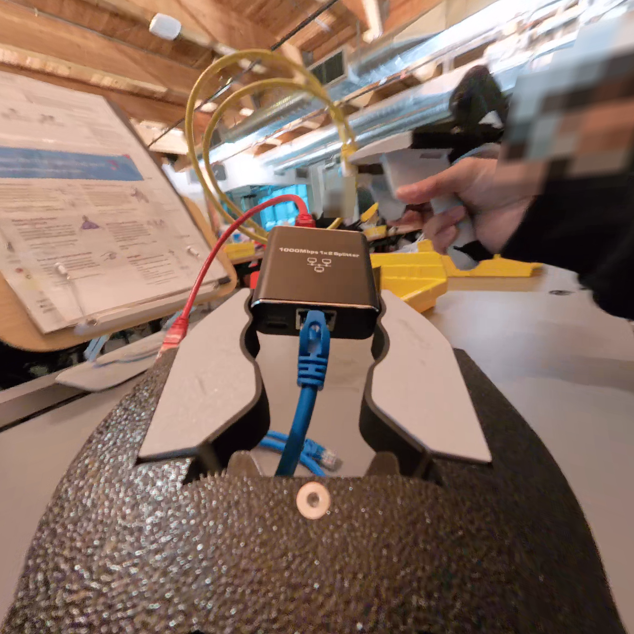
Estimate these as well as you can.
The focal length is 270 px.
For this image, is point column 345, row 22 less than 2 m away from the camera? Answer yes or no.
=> no
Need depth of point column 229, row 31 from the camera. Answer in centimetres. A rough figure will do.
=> 317 cm
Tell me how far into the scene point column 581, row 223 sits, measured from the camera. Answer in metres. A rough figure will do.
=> 0.22 m
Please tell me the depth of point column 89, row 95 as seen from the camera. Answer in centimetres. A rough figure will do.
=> 52 cm
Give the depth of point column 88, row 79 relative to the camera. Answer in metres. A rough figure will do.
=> 3.93 m
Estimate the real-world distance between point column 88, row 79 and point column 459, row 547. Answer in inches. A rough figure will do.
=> 245 in
